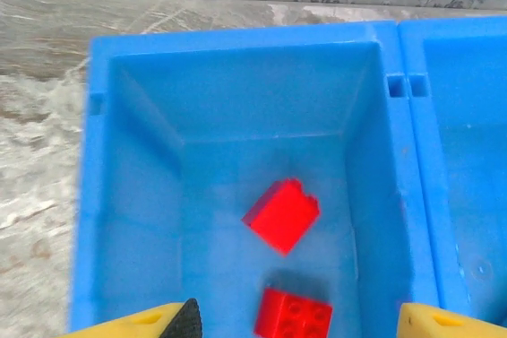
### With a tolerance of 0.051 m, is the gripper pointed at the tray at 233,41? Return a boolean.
false

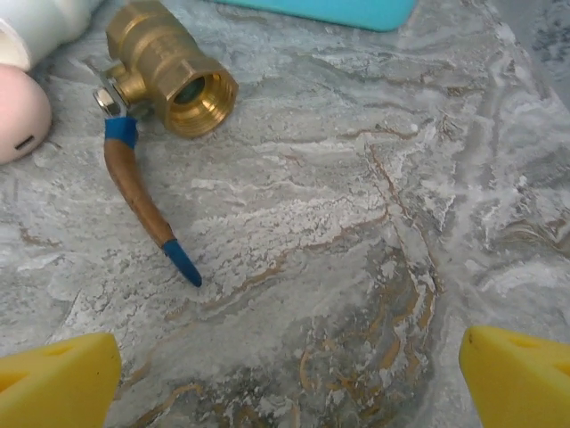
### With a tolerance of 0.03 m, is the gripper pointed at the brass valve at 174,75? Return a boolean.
false

